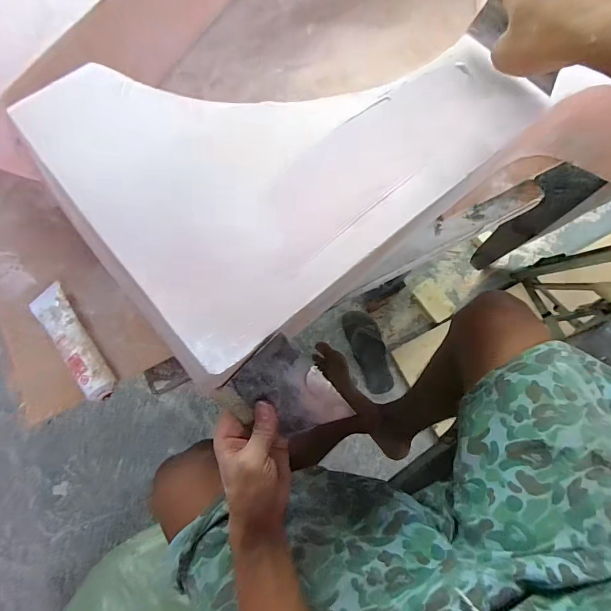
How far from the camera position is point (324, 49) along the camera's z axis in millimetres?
571

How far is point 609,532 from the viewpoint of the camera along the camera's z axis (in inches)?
14.21

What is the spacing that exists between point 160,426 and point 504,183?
3.715 ft

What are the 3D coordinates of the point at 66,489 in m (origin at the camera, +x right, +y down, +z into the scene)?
(-0.719, 0.552, 1.109)

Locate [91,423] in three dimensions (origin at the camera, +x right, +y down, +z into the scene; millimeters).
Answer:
(-655, 362, 1130)

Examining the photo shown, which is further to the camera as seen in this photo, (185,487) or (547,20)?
(185,487)

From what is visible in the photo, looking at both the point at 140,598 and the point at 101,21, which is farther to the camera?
the point at 140,598

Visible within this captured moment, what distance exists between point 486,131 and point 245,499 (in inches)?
17.33

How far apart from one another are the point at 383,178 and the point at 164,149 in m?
0.227

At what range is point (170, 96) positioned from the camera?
393 millimetres

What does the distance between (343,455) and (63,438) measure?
33.82 inches

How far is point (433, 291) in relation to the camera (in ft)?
3.888

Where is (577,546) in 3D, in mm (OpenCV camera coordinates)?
(268, 238, 363)

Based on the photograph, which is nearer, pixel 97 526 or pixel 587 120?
pixel 587 120

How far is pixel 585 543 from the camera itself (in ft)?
1.189

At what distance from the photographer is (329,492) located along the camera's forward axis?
0.500 m

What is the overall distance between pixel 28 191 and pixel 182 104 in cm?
27.5

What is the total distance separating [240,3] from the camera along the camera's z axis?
577 mm

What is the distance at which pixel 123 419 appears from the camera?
1148 millimetres

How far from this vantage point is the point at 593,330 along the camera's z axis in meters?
0.540

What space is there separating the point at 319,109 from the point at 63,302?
1.254 feet

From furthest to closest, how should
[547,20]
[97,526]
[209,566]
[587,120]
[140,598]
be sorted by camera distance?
1. [97,526]
2. [140,598]
3. [587,120]
4. [209,566]
5. [547,20]

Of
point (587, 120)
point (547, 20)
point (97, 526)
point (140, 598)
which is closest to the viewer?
point (547, 20)
